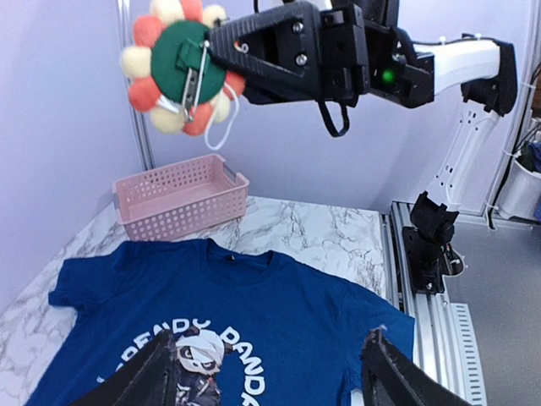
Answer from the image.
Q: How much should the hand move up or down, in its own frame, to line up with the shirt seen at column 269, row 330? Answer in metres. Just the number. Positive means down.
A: 0.27
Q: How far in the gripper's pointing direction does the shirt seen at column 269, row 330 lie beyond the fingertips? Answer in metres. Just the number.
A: 0.23
